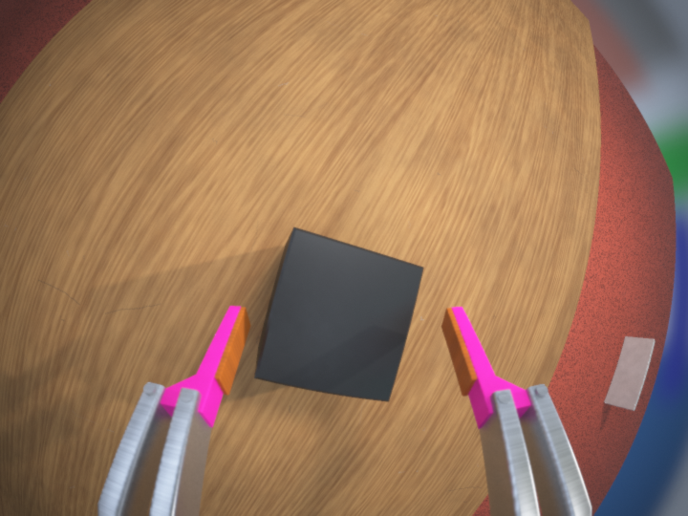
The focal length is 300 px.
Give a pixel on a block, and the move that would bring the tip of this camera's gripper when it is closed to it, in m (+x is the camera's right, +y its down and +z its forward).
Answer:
(337,318), offset (-0.003, 0.000, -0.001)

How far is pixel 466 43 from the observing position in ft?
0.77

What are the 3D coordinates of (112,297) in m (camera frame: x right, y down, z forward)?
(-0.145, 0.025, 0.145)

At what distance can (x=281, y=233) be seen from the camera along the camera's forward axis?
176mm

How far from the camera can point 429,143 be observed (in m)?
0.21

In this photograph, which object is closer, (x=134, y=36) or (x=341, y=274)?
(x=341, y=274)

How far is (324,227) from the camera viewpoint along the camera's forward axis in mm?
183

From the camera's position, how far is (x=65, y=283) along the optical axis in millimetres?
135

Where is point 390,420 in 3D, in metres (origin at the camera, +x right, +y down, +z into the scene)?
(0.032, 0.114, 0.185)

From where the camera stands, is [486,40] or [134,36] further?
[486,40]

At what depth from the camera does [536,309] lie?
22.7cm

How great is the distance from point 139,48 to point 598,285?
2.49m

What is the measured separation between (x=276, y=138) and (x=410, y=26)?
18.2cm

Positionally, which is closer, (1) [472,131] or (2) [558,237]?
(1) [472,131]

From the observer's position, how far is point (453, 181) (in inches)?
8.30

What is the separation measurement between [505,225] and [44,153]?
14.78 inches

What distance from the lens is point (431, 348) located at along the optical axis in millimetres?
196

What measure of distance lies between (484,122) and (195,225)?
0.810 ft
